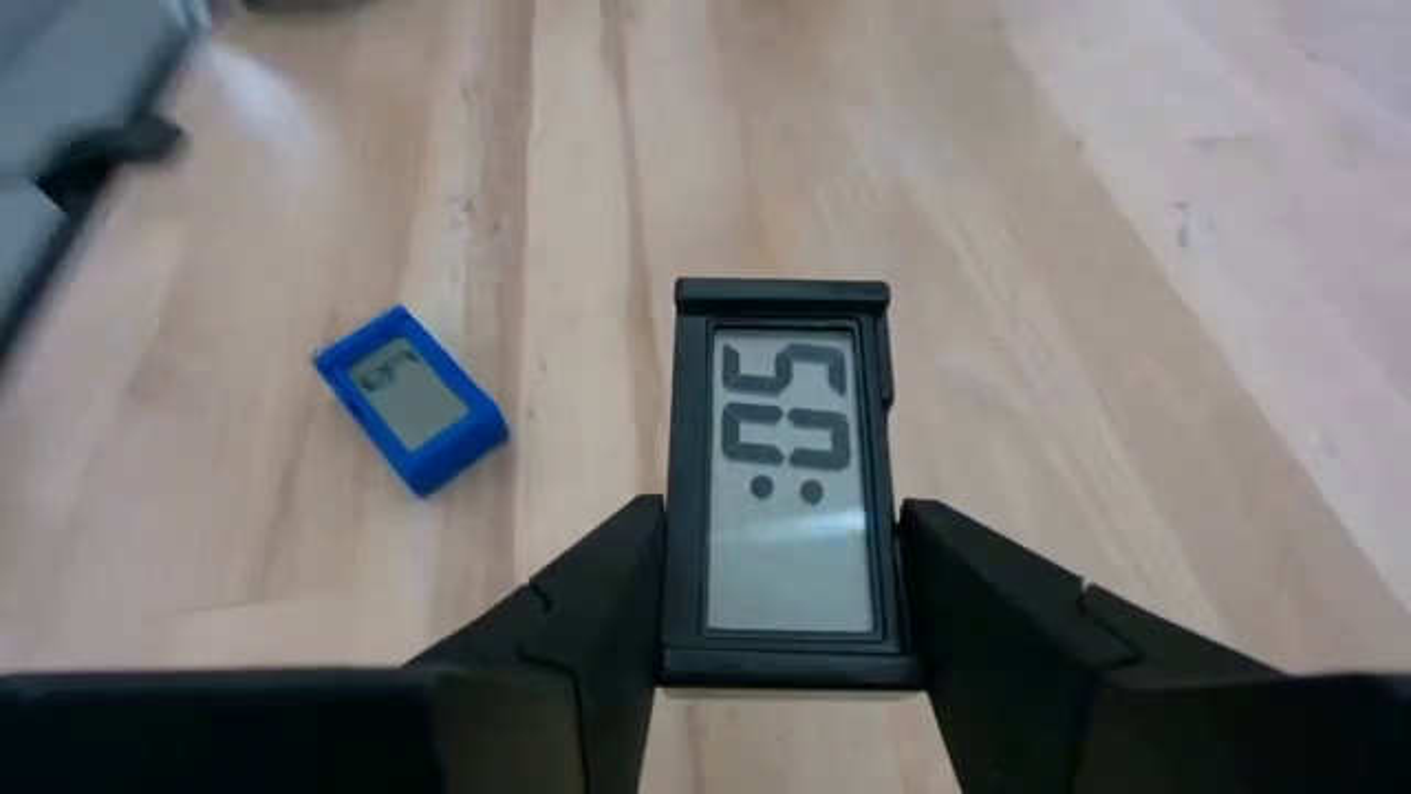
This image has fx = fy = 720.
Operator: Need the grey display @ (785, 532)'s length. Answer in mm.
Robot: 41 mm or so.
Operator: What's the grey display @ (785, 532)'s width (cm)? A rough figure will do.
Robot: Roughly 2 cm.
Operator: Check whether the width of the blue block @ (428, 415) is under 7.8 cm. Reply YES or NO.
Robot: YES.
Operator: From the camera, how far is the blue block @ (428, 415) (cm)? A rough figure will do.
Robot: 22 cm, roughly.
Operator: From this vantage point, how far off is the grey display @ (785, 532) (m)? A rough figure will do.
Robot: 0.09 m, roughly.
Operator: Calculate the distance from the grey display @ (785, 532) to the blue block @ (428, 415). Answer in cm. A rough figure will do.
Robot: That's roughly 16 cm.
